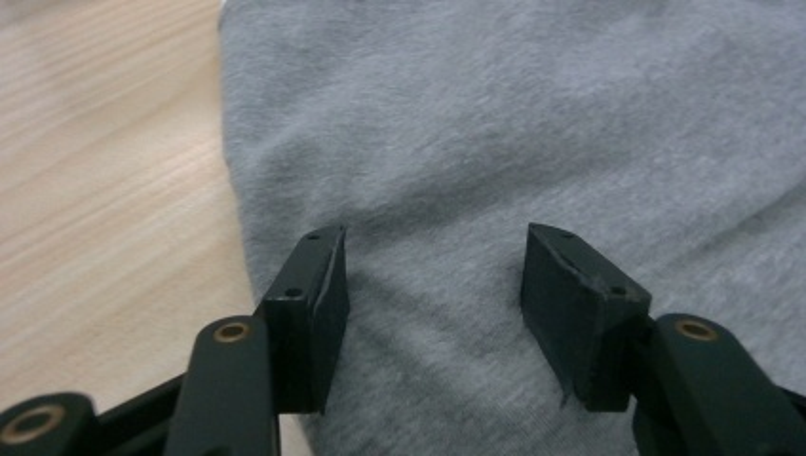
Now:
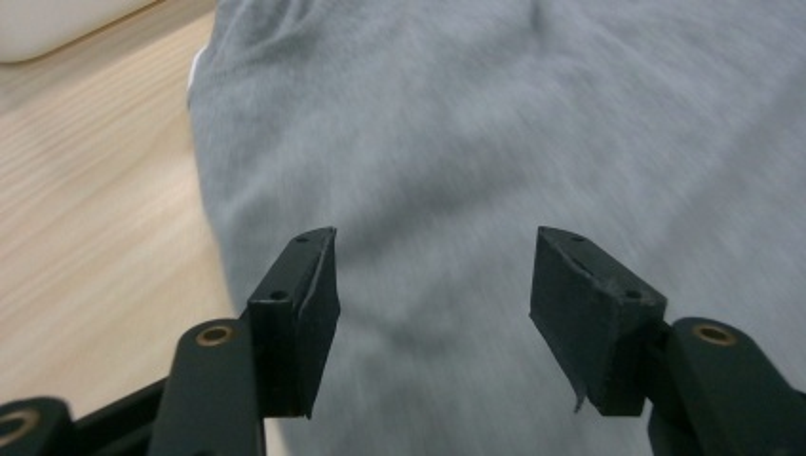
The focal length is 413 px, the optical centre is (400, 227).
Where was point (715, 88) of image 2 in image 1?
out of view
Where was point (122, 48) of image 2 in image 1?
out of view
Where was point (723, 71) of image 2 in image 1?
out of view
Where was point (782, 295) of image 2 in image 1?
out of view
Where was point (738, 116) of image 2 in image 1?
out of view
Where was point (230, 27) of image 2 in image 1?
out of view
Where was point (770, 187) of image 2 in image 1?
out of view
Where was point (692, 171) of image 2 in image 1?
out of view
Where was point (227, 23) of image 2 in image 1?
out of view
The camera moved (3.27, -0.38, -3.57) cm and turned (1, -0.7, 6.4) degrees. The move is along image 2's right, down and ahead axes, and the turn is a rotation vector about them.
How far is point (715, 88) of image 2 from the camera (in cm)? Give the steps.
Same point in image 1: out of view, so can't triangulate
Depth ≈ 17.9 cm
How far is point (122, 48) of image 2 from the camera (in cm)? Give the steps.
Same point in image 1: out of view, so can't triangulate
Depth ≈ 23.7 cm
